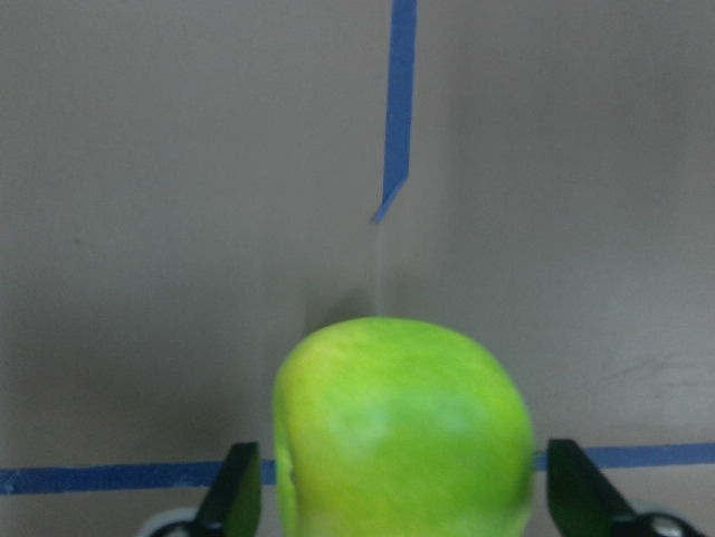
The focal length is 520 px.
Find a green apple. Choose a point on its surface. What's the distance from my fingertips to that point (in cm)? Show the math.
Where the fingertips would meet: pixel (400, 456), depth ≈ 16.0 cm
Green apple: pixel (406, 435), depth ≈ 15.9 cm
Forward = object depth − fingertip depth = 15.9 − 16.0 = -0.1 cm
Right of the fingertips ≈ 0.2 cm
Down from the fingertips ≈ -0.7 cm
Straight-line distance = √(forward² + right² + down²) = √((-0.1)² + 0.2² + (-0.7)²) = 0.7 cm
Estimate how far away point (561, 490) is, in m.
0.138
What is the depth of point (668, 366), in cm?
22.8
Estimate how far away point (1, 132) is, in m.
0.176
